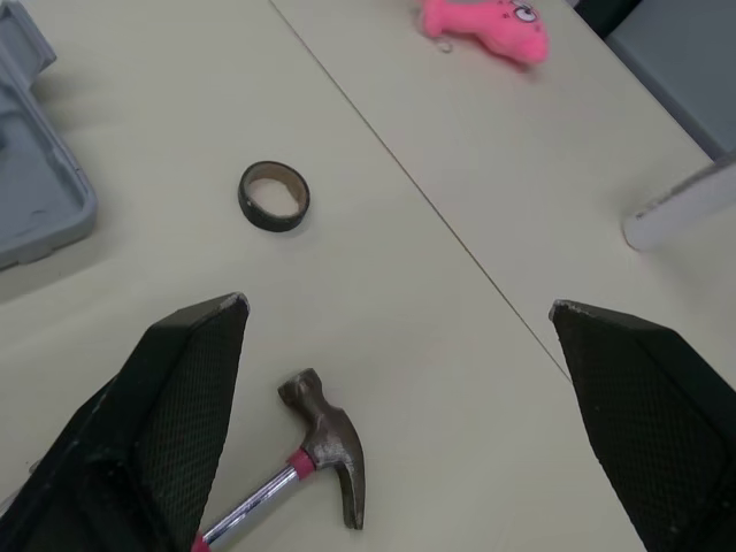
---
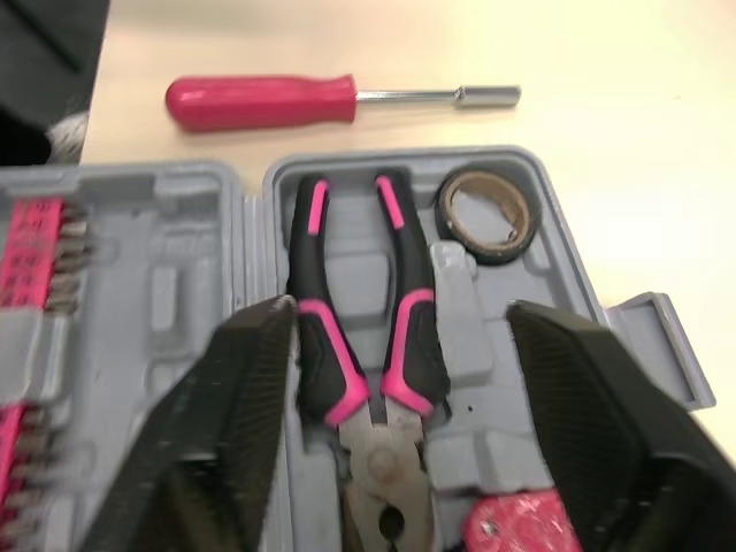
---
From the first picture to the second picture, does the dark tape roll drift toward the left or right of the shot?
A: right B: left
A
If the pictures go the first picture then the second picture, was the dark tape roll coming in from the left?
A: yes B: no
A
